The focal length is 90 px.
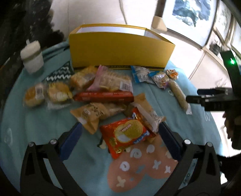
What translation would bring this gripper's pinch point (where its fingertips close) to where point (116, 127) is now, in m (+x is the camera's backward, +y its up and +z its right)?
(-0.013, -0.016, -0.005)

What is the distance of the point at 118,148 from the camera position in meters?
0.130

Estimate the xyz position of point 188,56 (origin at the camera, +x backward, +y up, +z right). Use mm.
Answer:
(-654, 382, 664)

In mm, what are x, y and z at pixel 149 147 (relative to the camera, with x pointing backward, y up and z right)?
(-147, -96, 54)

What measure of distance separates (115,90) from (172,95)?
6.87 inches

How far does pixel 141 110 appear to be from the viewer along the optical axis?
0.540 ft

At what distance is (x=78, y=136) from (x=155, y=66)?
1.013 ft

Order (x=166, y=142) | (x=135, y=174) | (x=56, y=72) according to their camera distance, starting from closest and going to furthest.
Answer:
1. (x=166, y=142)
2. (x=135, y=174)
3. (x=56, y=72)

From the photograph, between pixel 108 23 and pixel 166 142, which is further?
pixel 108 23

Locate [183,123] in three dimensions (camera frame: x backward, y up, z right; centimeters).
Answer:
(-18.7, -7.1, 16.3)

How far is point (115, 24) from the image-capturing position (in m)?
0.331

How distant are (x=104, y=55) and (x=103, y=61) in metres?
0.022

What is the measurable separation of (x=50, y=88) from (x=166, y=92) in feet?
1.005

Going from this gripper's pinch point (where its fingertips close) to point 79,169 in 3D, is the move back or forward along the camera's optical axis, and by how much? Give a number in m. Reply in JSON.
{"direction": "back", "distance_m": 0.025}

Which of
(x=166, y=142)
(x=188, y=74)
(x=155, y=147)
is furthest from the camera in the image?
(x=188, y=74)

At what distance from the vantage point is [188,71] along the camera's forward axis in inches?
32.66

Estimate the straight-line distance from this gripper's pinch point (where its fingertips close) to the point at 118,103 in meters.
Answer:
0.051

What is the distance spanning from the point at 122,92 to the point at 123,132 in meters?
0.078

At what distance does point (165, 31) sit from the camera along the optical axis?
0.408m

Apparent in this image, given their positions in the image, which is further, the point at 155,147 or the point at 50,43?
the point at 50,43

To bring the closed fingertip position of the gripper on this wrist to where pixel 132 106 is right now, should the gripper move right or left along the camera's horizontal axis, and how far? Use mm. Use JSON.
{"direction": "right", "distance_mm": 23}

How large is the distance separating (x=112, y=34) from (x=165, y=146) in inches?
10.82

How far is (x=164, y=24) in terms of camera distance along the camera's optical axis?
36.3 cm

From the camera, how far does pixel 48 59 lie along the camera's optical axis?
27.6 centimetres

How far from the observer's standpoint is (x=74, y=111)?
15.2 centimetres

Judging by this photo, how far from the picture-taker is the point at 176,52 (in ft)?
1.974

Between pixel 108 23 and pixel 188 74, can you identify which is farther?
pixel 188 74
